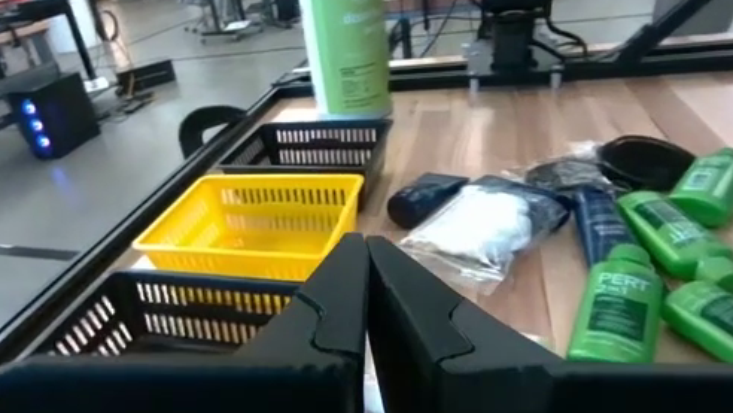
> Should a rope on the bright green plastic bottle at (714,182) be pulled leftwards to centre it in the frame?
yes
> If only the bright green plastic bottle at (714,182) can be moved, which way, right or left, should it go in the camera image to line up with the gripper?
left
